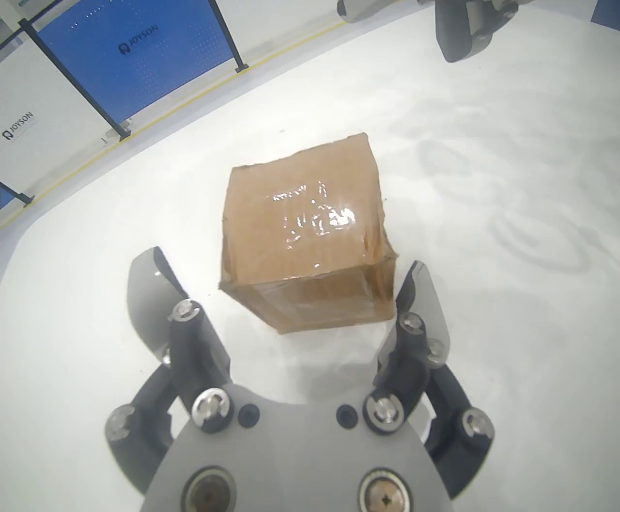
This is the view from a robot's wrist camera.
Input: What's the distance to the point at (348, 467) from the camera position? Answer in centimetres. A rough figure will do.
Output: 5 cm
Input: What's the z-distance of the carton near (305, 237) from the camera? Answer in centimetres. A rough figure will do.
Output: 10 cm
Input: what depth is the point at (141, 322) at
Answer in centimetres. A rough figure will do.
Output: 8 cm
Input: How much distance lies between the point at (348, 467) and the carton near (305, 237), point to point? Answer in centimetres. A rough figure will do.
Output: 7 cm
